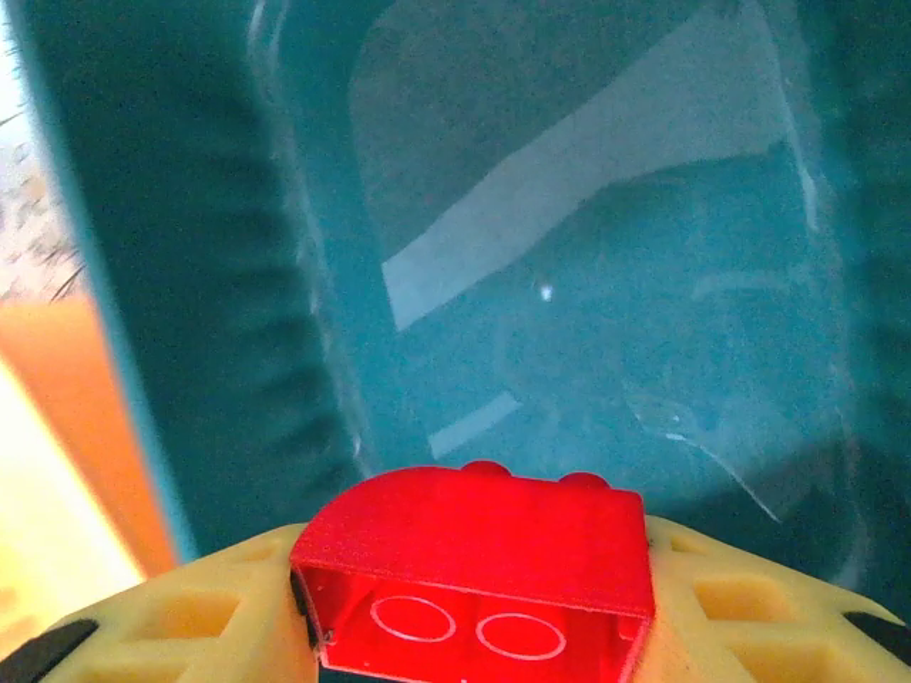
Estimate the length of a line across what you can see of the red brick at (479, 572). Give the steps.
Actual size ≈ 4.5 cm
Opposite edges: (293, 572), (649, 572)
Apparent size = 649 - 293 = 356 px
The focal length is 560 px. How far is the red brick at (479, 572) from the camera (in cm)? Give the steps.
Depth = focal length · actual size / apparent size = 560 · 4.5 / 356 = 7.1 cm
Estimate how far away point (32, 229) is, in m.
0.203
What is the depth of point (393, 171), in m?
0.156
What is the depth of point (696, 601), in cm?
6.6
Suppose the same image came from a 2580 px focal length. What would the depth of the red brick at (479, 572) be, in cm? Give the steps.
Depth = focal length · actual size / apparent size = 2580 · 4.5 / 356 = 32.6 cm
